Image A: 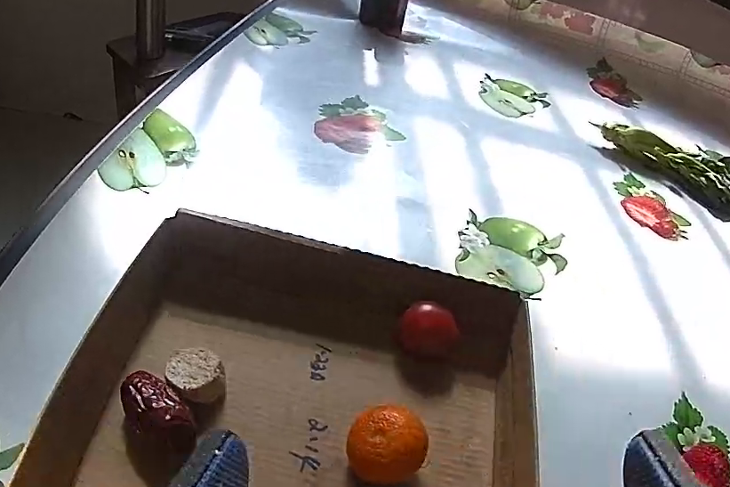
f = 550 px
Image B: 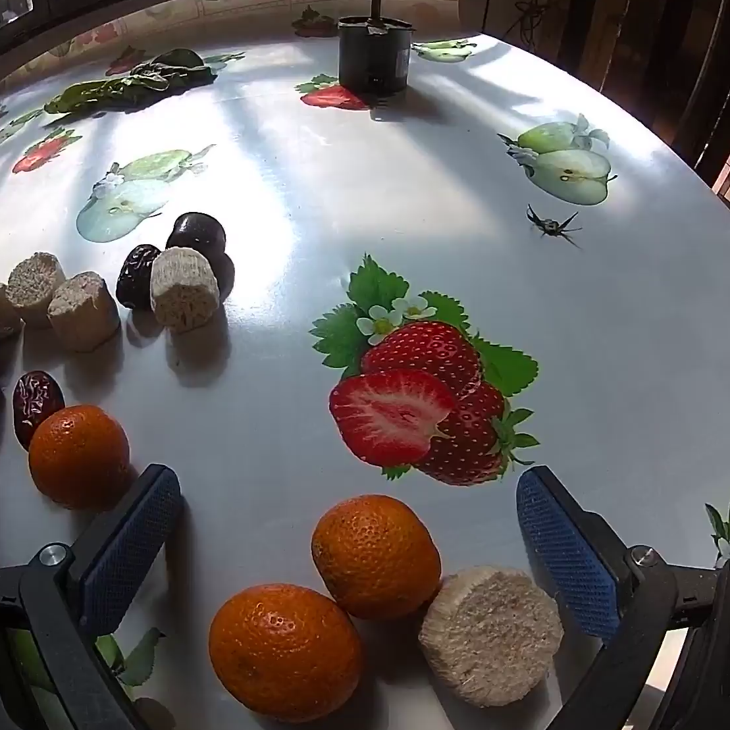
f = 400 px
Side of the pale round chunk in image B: right.
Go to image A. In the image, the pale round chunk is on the left.
